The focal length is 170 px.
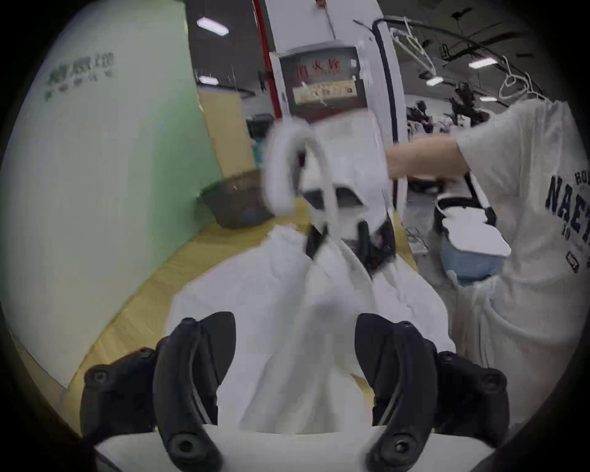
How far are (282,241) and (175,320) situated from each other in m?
0.343

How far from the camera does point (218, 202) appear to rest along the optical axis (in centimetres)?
55.6

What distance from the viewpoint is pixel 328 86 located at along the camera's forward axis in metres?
0.925

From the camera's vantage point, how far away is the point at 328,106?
1.016 meters

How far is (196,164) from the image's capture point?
628 mm

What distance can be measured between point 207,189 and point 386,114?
4.051 feet

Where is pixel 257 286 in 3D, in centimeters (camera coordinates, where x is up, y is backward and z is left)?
(-11.0, -36.9, 8.3)

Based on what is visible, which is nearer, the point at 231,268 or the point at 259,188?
the point at 231,268

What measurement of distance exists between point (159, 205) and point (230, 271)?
0.375m

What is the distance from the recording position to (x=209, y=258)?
51.4cm

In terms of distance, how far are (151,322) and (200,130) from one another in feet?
2.513

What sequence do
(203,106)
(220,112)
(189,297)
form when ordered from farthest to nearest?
(220,112) → (203,106) → (189,297)

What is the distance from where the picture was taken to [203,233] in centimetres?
68.3

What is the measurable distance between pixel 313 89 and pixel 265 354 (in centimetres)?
145.7

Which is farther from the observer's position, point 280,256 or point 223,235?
point 223,235

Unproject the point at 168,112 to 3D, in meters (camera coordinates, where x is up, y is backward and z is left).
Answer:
(0.491, -0.452, 0.501)

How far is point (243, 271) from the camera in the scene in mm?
418

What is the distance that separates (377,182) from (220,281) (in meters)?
0.399

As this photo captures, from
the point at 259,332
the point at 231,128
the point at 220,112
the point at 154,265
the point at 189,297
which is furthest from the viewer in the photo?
the point at 231,128

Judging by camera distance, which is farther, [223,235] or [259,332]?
[223,235]

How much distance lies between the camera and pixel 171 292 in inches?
15.80

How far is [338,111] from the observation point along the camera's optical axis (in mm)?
1019

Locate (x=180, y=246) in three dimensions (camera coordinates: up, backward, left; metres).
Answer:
(-0.039, -0.578, 0.437)
